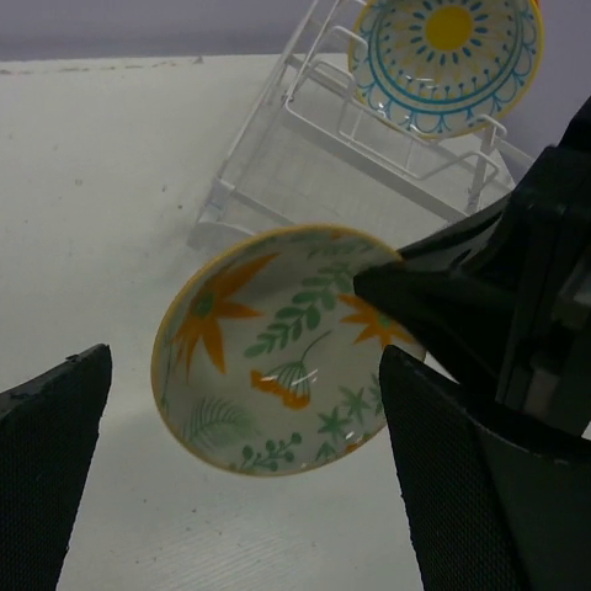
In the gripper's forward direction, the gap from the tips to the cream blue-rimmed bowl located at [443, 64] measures 28.6 cm.
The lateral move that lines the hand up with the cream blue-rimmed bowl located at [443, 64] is 14.3 cm to the right.
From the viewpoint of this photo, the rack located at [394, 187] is 33.1 cm away.
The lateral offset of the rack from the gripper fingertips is 9.8 cm to the right.
